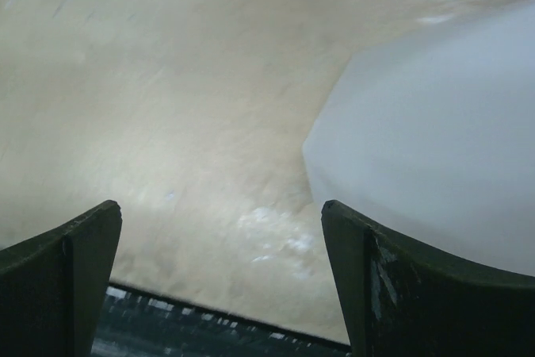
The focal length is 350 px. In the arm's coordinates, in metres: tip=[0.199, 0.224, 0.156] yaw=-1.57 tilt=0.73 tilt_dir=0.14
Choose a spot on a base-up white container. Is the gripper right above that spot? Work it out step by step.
Base-up white container: at (429, 144)
Where the gripper would land: (245, 160)
Error right in the image ≈ 0.150 m
Error up in the image ≈ 0.015 m
Image right, in the arm's axes = (cos(yaw), sin(yaw)) = (cos(-1.57), sin(-1.57)) = (0.001, -1.000)
Image up, in the arm's axes = (-sin(yaw), cos(yaw)) = (1.000, 0.001)
Move = error right * image right + error up * image up = 0.150 * (0.001, -1.000) + 0.015 * (1.000, 0.001) = (0.015, -0.150) m
Target = tip + move = (0.199, 0.224) + (0.015, -0.150) = (0.214, 0.074) m
Length of the move = sqrt(0.015^2 + (-0.150)^2) = 0.151 m
Lined up (within 0.02 m)? 0.151 >= 0.02, so no
